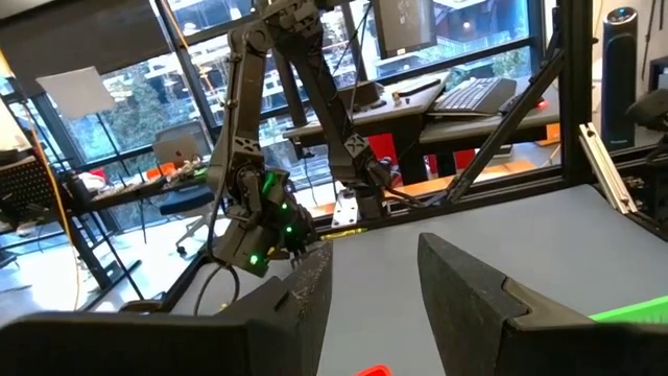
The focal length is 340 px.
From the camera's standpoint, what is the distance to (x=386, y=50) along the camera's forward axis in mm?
792

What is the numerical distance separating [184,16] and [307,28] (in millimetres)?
3190

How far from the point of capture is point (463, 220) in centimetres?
57.7

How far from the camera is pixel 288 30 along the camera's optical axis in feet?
1.513

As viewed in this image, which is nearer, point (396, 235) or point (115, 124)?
point (396, 235)

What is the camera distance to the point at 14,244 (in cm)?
336.3

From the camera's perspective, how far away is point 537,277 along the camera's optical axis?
0.416 meters

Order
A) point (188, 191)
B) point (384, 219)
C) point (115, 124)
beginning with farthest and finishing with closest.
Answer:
point (115, 124)
point (188, 191)
point (384, 219)

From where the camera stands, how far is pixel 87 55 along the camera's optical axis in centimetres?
301.3

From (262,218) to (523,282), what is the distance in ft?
1.125

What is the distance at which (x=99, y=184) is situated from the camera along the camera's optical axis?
87.14 inches

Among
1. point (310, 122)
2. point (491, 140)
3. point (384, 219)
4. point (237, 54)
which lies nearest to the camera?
point (237, 54)

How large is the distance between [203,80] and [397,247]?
3.219 meters

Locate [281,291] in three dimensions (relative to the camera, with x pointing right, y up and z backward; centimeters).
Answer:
(-1.1, -2.0, -6.7)

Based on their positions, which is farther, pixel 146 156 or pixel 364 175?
pixel 146 156

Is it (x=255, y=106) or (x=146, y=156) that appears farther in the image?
(x=146, y=156)

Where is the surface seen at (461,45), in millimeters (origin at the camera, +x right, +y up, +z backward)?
(1164, 1365, -3139)

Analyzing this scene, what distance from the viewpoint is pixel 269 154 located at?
3368 millimetres

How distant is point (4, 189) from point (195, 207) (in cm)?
121.5

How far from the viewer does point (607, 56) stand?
5.403 feet

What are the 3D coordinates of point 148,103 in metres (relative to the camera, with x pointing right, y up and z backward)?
(-1.840, 0.854, -3.272)

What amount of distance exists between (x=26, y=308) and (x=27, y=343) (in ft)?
12.393

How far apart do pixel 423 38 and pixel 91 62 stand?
3356mm
